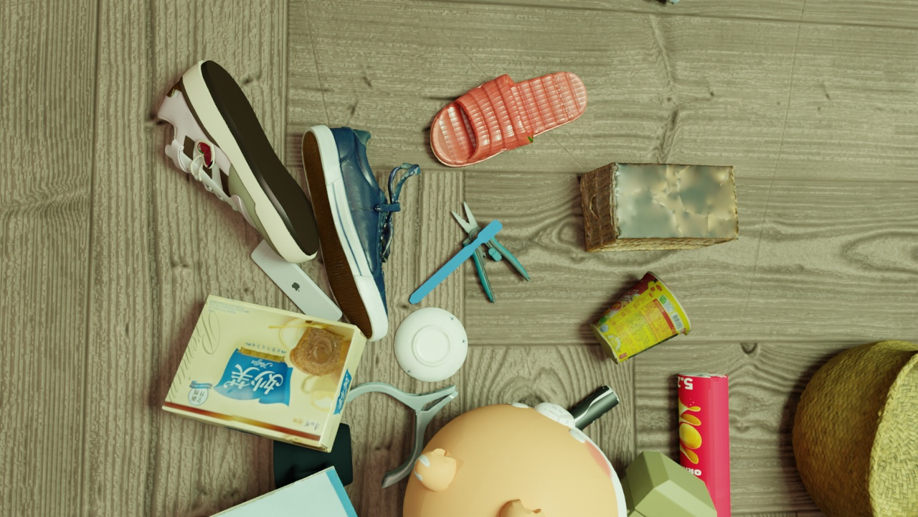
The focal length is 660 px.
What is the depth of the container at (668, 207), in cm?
92.2
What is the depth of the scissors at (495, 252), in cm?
93.3
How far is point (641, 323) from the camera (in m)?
0.87
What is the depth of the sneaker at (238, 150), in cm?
85.6
